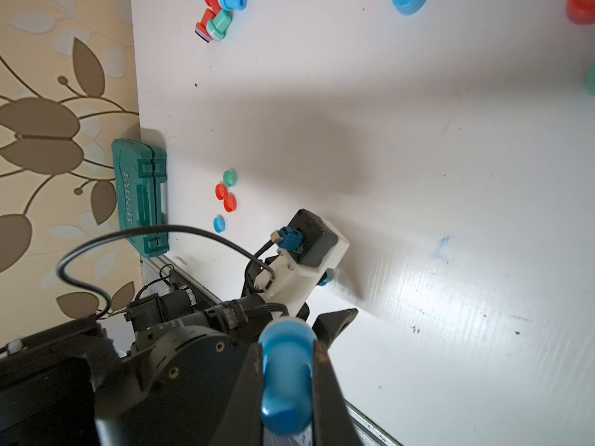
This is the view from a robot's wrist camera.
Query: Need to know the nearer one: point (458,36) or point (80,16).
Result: That would be point (458,36).
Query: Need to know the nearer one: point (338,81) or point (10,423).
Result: That would be point (10,423).
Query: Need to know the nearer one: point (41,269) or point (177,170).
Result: That would be point (177,170).
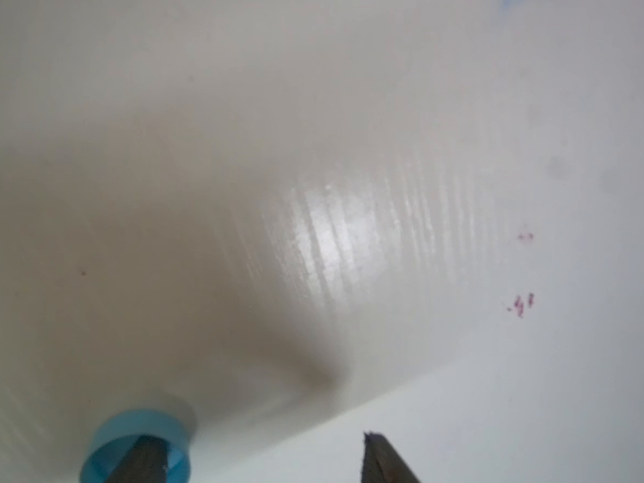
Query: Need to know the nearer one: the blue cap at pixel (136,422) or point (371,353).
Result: That would be the blue cap at pixel (136,422).
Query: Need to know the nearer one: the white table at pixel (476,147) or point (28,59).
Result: That would be point (28,59).
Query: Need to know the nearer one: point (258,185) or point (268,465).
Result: That would be point (258,185).
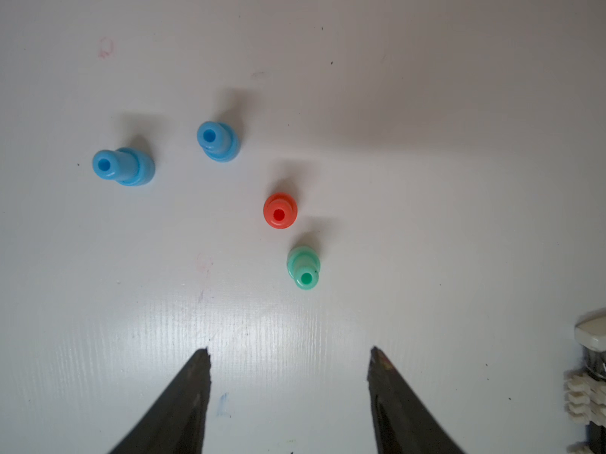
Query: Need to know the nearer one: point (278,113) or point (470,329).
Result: That would be point (278,113).
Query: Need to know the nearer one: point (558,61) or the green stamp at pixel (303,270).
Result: That would be the green stamp at pixel (303,270).
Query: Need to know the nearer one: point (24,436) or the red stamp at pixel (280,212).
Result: That would be the red stamp at pixel (280,212).
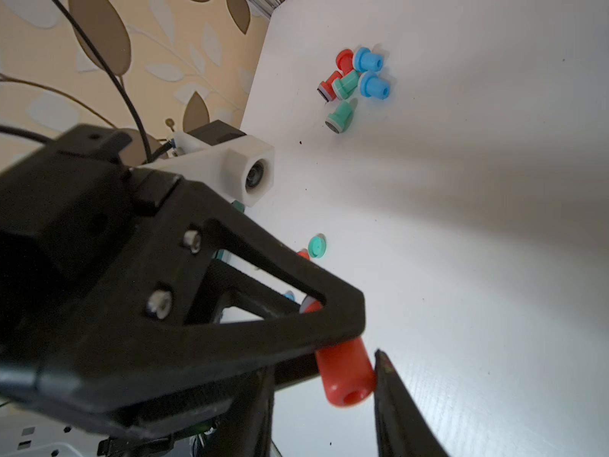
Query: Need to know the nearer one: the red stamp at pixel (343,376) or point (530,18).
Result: That would be the red stamp at pixel (343,376).
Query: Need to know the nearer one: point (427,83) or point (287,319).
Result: That would be point (287,319).
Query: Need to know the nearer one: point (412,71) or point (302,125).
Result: That would be point (412,71).
